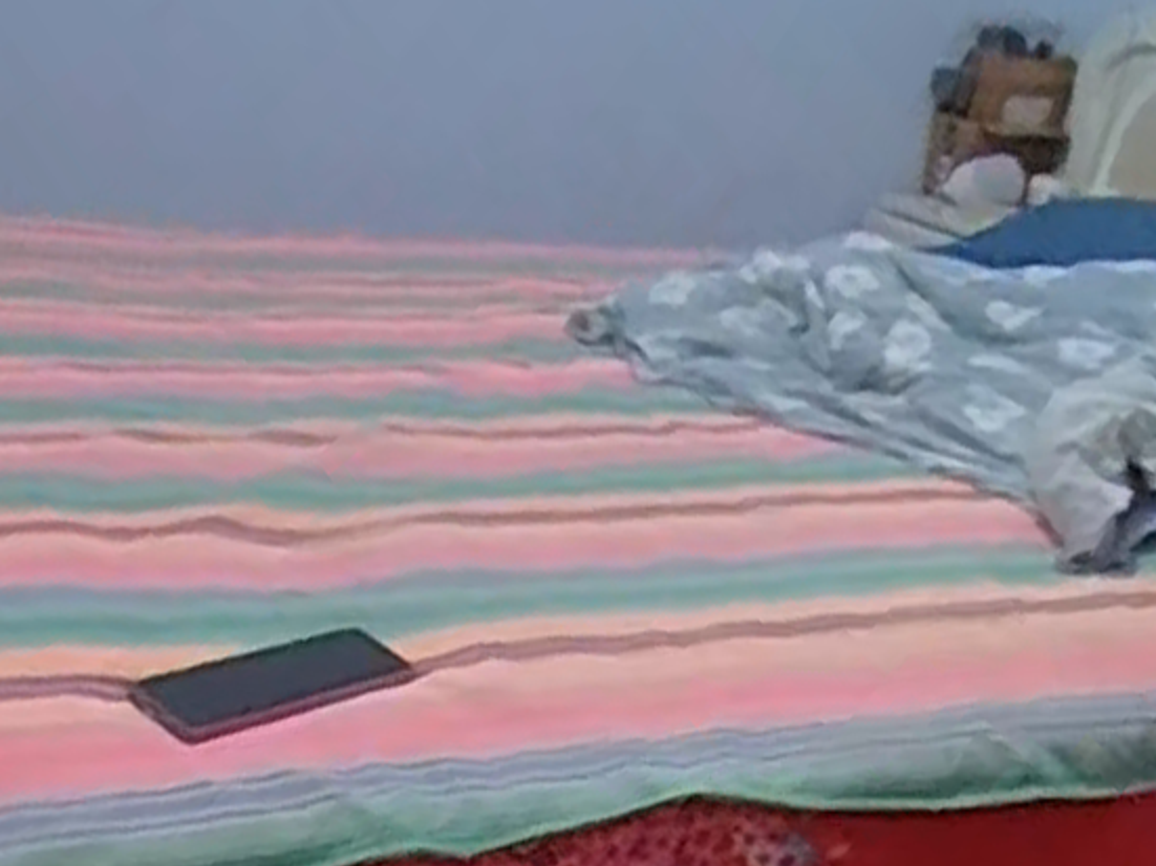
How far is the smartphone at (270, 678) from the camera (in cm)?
102.5
